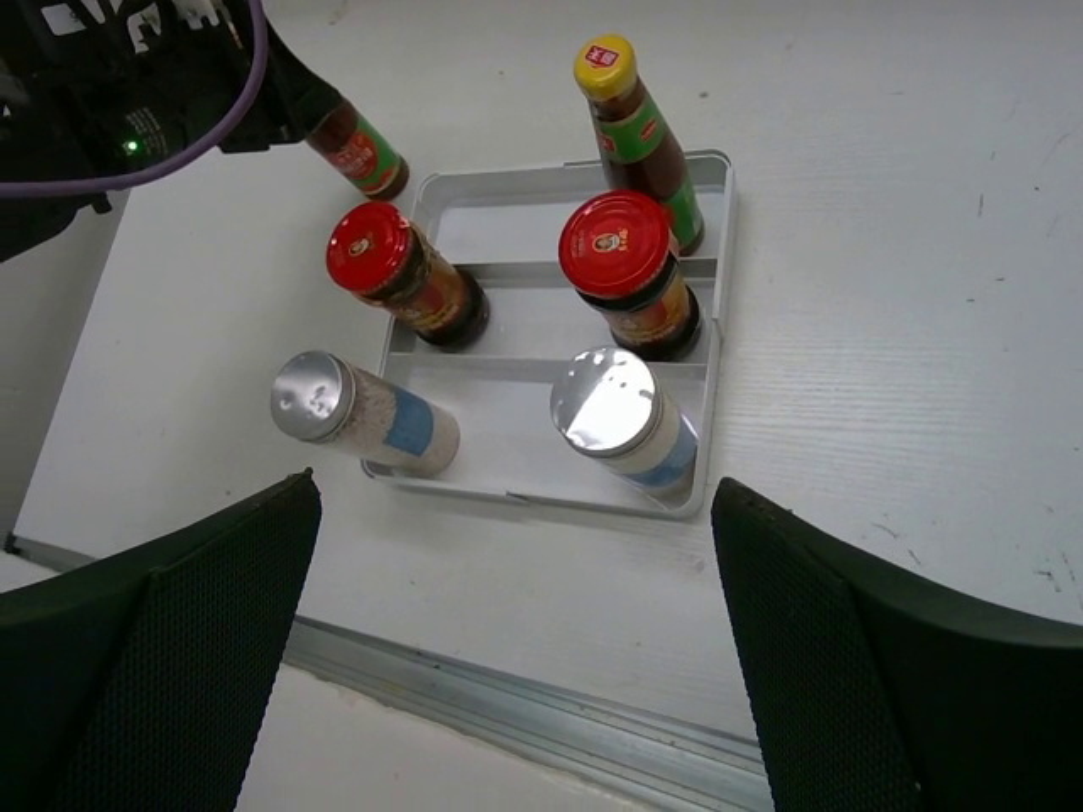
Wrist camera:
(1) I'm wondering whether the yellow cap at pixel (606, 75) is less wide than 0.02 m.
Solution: No.
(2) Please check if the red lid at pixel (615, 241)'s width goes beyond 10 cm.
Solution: No.
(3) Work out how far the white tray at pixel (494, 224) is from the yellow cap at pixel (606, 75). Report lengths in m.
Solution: It's about 0.250 m.
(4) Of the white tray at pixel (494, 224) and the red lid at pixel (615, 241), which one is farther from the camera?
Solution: My answer is the white tray.
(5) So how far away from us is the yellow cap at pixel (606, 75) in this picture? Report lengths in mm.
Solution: I'd estimate 343 mm.
